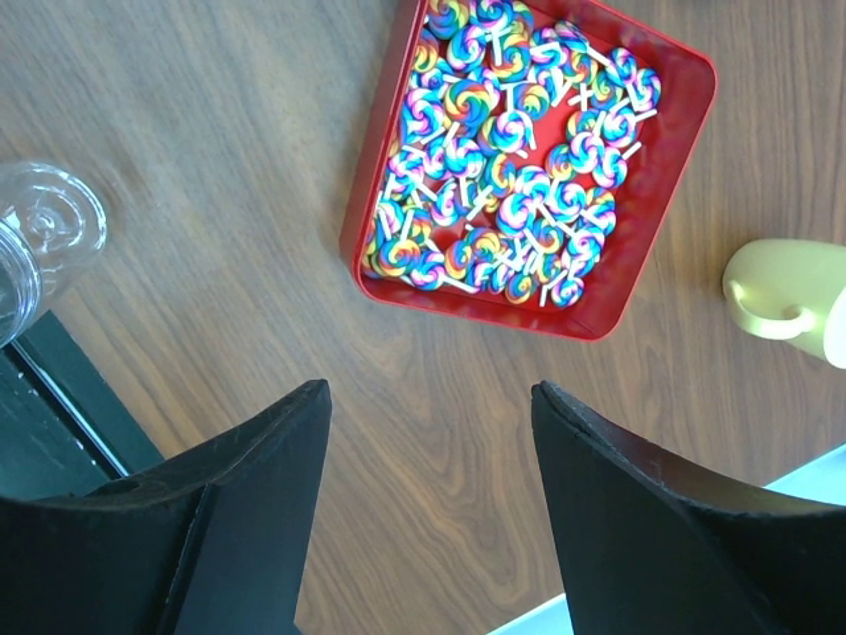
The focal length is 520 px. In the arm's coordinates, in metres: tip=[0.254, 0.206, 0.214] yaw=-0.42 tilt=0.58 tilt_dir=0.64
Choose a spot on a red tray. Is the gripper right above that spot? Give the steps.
Red tray: at (685, 72)
Where the gripper would land: (336, 245)
Gap right in the image ≈ 0.214 m
Gap up in the image ≈ 0.099 m
Image right, in the arm's axes = (cos(yaw), sin(yaw)) = (cos(-0.42), sin(-0.42)) = (0.913, -0.408)
Image up, in the arm's axes = (-sin(yaw), cos(yaw)) = (0.408, 0.913)
Move = gap right × image right + gap up × image up = 0.214 × (0.913, -0.408) + 0.099 × (0.408, 0.913) = (0.236, 0.003) m
New position = tip + move = (0.254, 0.206) + (0.236, 0.003) = (0.490, 0.209) m
Distance to move = √(0.236² + 0.003²) = 0.236 m
Lined up (within 0.02 m)? 0.236 ≥ 0.02, so no
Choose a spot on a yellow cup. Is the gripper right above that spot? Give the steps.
Yellow cup: at (783, 285)
Where the gripper would land: (336, 245)
Gap right in the image ≈ 0.315 m
Gap up in the image ≈ -0.040 m
Image right, in the arm's axes = (cos(yaw), sin(yaw)) = (cos(-0.42), sin(-0.42)) = (0.913, -0.408)
Image up, in the arm's axes = (-sin(yaw), cos(yaw)) = (0.408, 0.913)
Move = gap right × image right + gap up × image up = 0.315 × (0.913, -0.408) + (-0.040) × (0.408, 0.913) = (0.271, -0.165) m
New position = tip + move = (0.254, 0.206) + (0.271, -0.165) = (0.525, 0.041) m
Distance to move = √(0.271² + (-0.165)²) = 0.317 m
Lined up (within 0.02 m)? 0.317 ≥ 0.02, so no
